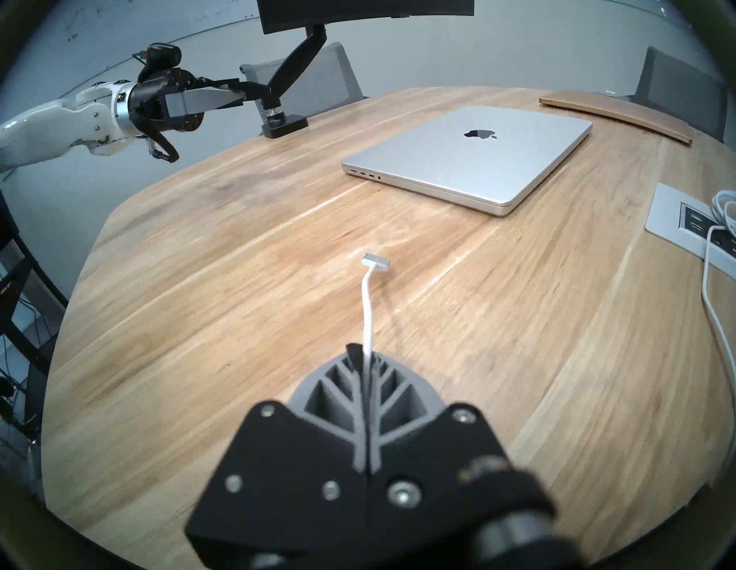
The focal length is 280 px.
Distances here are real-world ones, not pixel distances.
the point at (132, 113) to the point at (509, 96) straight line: 71.6 cm.
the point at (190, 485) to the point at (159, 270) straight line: 23.2 cm.
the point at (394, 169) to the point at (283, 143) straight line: 36.1 cm.
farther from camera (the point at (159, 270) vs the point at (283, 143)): The point at (283, 143).
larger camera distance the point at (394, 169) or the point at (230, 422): The point at (394, 169).
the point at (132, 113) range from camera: 26.5 cm.
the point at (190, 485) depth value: 11.6 cm.
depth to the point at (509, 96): 57.7 cm.
